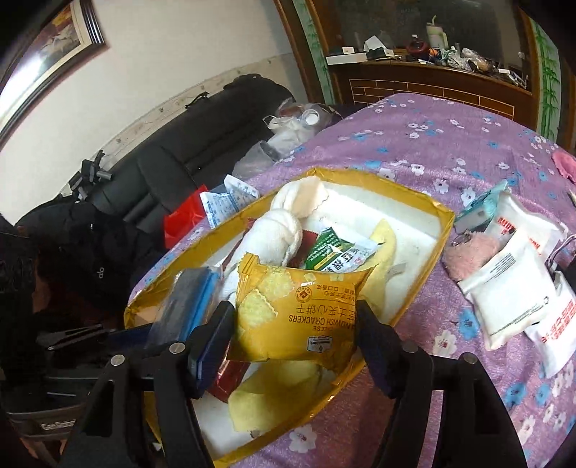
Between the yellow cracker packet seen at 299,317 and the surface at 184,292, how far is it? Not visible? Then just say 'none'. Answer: Around 9.4 centimetres.
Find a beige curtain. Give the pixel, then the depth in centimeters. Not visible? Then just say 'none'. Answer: none
